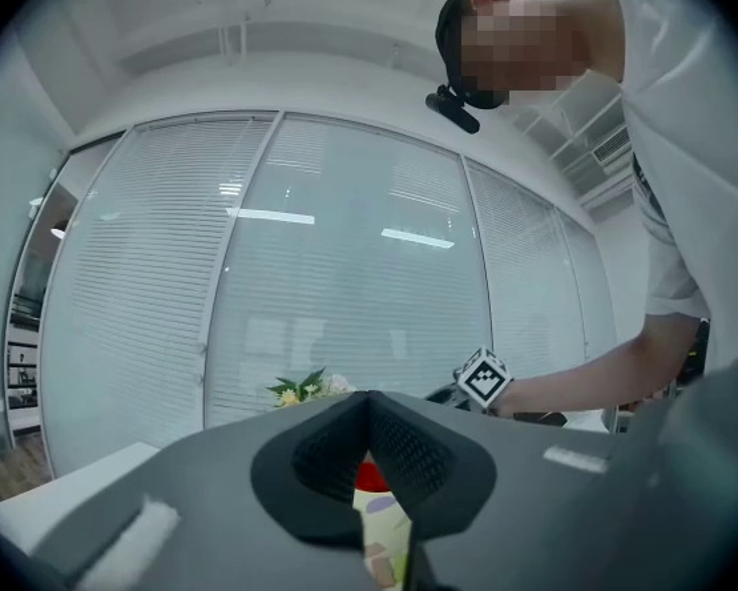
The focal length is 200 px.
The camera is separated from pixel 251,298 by 0.61 m.
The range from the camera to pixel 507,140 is 1.42 m.
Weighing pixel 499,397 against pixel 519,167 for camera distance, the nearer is pixel 499,397.
